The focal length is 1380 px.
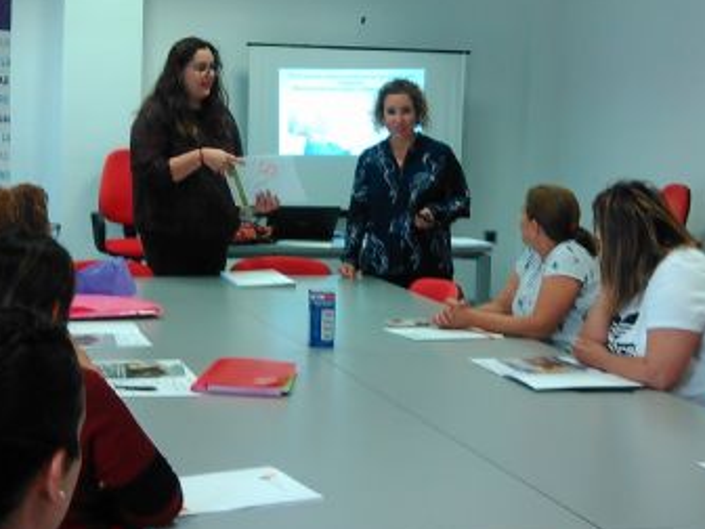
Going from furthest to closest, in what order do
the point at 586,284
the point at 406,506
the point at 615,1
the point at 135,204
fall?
the point at 615,1 > the point at 135,204 > the point at 586,284 > the point at 406,506

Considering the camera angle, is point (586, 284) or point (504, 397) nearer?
point (504, 397)

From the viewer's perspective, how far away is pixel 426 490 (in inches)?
97.4

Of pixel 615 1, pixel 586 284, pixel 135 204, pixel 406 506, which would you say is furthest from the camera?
pixel 615 1

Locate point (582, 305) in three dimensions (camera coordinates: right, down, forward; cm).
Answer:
(72, 13, 429)

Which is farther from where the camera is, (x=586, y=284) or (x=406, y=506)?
(x=586, y=284)

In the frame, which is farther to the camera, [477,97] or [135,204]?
[477,97]

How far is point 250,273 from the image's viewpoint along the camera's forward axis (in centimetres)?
551

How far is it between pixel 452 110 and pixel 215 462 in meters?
6.34

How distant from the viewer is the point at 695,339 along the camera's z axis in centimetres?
345

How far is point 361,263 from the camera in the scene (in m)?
5.66

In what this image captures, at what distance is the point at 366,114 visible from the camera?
8678 millimetres

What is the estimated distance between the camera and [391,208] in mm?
5509

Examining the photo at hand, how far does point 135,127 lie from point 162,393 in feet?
6.44

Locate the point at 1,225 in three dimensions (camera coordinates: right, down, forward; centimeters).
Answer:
(-81, -9, 324)

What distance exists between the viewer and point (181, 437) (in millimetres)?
2866

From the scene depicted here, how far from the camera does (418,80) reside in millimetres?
8740

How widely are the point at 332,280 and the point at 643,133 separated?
3062mm

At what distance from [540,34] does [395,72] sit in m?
1.11

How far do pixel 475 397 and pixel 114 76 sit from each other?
5.27 meters

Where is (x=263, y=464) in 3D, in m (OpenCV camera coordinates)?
(-0.17, 0.38, 2.65)

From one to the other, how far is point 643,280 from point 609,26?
5.02 metres

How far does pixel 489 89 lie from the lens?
29.8 feet
